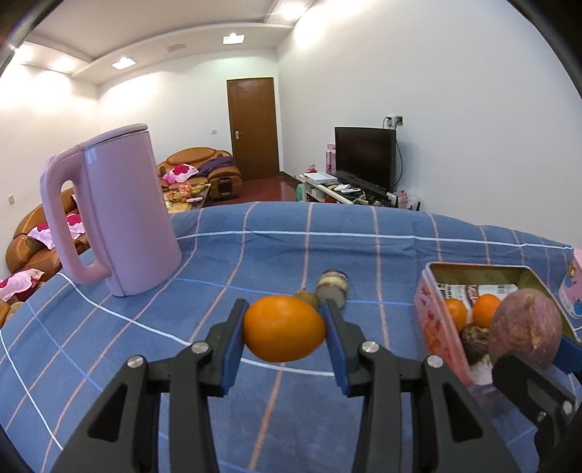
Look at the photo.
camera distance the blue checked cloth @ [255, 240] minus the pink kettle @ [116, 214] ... 96 mm.
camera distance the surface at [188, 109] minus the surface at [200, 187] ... 1137 mm.
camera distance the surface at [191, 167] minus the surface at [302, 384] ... 2932 mm.
